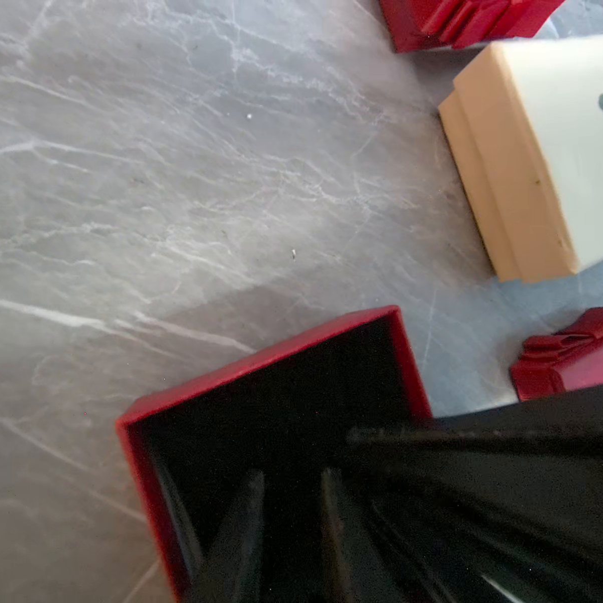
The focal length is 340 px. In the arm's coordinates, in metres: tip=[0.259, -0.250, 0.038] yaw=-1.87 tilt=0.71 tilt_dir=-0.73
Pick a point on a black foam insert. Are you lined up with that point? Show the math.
Black foam insert: at (272, 421)
Spot straight below the gripper: (273, 465)
Offset right in the picture: about -0.001 m
Offset up in the picture: about 0.012 m
Picture right, in the arm's axes = (cos(yaw), sin(yaw)) = (cos(-1.87), sin(-1.87)) = (-0.295, -0.956)
Picture up, in the arm's axes = (-sin(yaw), cos(yaw)) = (0.956, -0.295)
Move = offset right * picture right + offset up * picture up = -0.001 * (-0.295, -0.956) + 0.012 * (0.956, -0.295) = (0.012, -0.003) m
Target = tip + move = (0.259, -0.250) + (0.012, -0.003) = (0.271, -0.253) m
Distance to move = sqrt(0.012^2 + (-0.003)^2) = 0.012 m
Lined up (within 0.02 m)? 0.012 < 0.02, so yes
